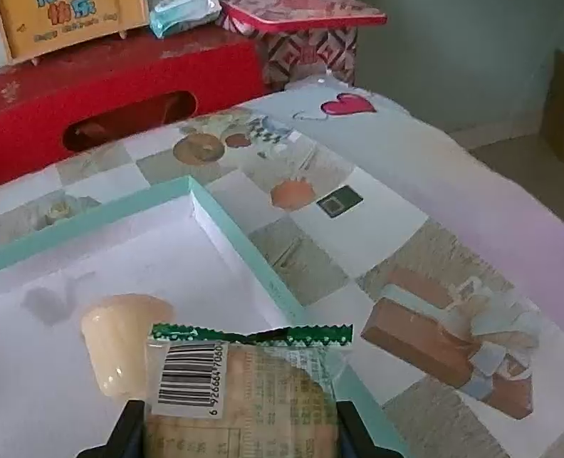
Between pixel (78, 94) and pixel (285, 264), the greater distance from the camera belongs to pixel (78, 94).
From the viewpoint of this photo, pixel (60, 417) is 173 mm away.
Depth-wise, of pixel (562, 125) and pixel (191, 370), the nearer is pixel (191, 370).
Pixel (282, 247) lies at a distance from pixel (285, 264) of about 15 mm.
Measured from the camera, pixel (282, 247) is 259 mm away.
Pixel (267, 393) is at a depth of 107 mm.
